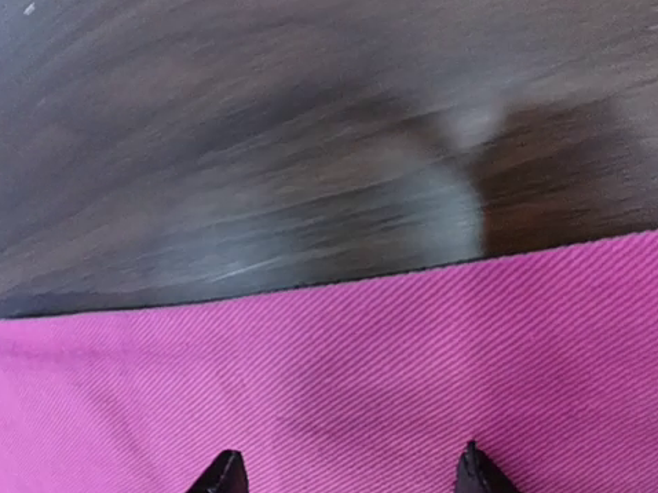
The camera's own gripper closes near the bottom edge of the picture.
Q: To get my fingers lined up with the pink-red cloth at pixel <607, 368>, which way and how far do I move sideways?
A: 2.1 inches to the right
